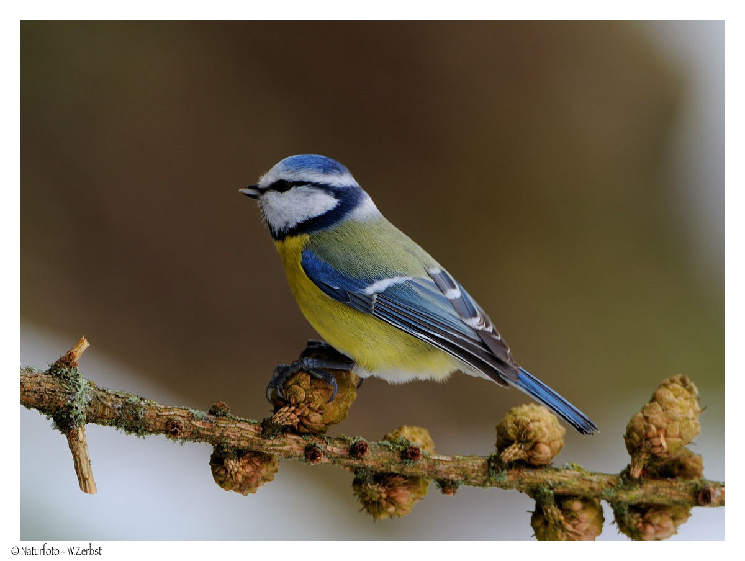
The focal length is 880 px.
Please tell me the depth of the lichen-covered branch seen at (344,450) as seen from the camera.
9.4 in

